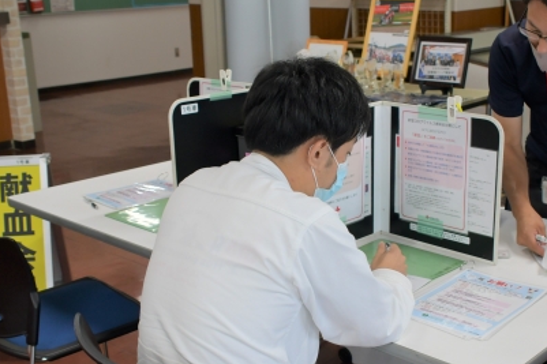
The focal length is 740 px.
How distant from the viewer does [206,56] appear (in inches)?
297

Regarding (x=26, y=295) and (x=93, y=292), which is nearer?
(x=26, y=295)

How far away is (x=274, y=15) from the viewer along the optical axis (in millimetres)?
3494

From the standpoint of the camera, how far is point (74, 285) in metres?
2.46

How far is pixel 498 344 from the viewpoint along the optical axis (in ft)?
4.81

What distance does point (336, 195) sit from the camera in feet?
6.37

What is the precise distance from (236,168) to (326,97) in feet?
0.73

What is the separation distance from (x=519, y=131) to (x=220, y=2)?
20.9 feet

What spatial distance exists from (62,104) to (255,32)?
16.9 feet

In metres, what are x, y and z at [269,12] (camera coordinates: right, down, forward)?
(-0.02, -0.78, 3.45)

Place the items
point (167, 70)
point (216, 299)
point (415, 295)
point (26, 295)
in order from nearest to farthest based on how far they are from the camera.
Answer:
point (216, 299) < point (415, 295) < point (26, 295) < point (167, 70)

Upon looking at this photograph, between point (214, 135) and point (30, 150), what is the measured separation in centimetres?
423

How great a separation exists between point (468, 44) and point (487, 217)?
2156 mm

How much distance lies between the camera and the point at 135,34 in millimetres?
9299

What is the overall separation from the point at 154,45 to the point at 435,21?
13.2ft

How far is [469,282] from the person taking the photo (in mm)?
1768

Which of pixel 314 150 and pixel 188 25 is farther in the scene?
pixel 188 25

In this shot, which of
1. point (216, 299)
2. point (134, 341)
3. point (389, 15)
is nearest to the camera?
point (216, 299)

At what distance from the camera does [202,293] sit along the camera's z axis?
51.2 inches

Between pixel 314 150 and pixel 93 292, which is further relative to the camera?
pixel 93 292

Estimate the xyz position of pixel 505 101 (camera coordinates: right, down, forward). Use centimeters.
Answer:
(68, -23, 214)

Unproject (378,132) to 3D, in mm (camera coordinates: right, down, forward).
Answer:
(288, -134, 2019)

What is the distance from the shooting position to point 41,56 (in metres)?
8.48
